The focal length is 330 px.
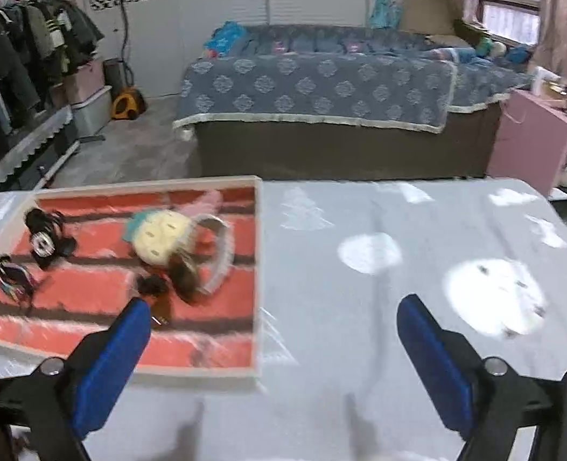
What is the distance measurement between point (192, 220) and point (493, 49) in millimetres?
2999

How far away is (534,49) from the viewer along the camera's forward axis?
1607 mm

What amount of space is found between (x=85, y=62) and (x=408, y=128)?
7.888ft

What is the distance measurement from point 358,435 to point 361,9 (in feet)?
11.72

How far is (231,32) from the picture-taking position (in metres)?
2.34

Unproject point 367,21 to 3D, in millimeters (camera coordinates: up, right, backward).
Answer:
(2118, 887, -2838)

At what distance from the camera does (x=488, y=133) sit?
155.0 cm

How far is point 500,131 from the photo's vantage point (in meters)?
1.51

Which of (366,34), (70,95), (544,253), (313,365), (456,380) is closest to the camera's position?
(456,380)

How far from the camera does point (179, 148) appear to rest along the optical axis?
2.22 metres

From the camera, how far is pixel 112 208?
38.8 centimetres

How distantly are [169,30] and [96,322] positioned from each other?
342.6 centimetres

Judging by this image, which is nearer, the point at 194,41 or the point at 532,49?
the point at 532,49

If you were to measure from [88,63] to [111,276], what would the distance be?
273.3cm

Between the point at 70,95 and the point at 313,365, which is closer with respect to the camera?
the point at 313,365

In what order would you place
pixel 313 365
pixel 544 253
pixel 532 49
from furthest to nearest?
1. pixel 532 49
2. pixel 544 253
3. pixel 313 365

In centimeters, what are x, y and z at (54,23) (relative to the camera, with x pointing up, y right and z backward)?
(133.2, -151.4, -147.9)

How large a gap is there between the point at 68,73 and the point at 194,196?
7.634ft

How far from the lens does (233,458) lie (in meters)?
0.18

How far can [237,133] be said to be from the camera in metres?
1.48

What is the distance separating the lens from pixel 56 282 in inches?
11.39

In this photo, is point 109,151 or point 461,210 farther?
point 109,151

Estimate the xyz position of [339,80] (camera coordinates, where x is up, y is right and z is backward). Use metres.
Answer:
(0.655, 0.252, -1.345)
